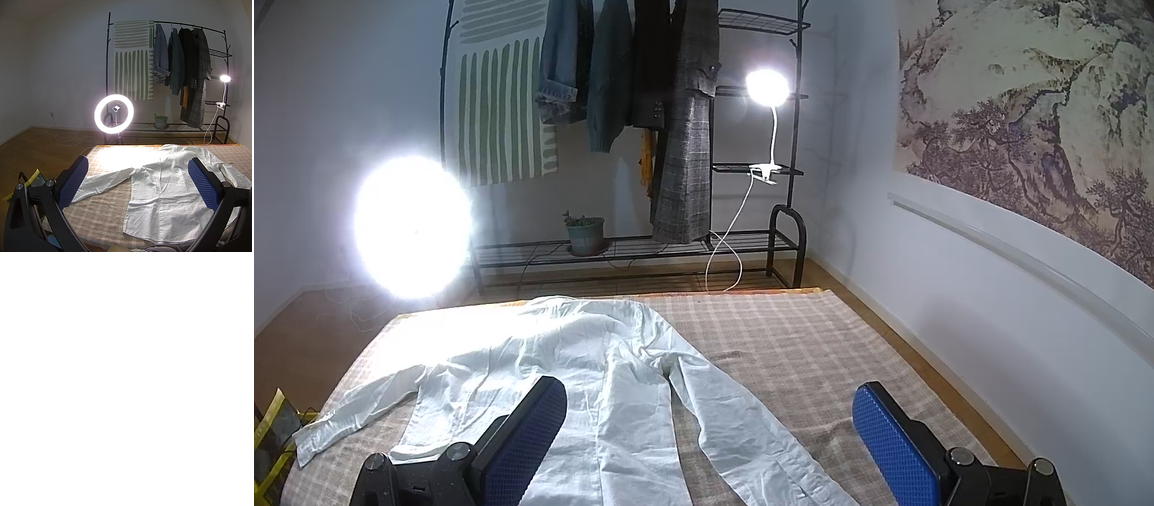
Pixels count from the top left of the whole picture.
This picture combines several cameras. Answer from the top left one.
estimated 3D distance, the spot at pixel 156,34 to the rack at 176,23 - 13.2 in
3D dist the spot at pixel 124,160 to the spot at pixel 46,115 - 81.8 in
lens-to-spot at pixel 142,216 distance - 12.7 in
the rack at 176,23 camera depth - 32.4 in
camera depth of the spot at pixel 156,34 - 31.7 in
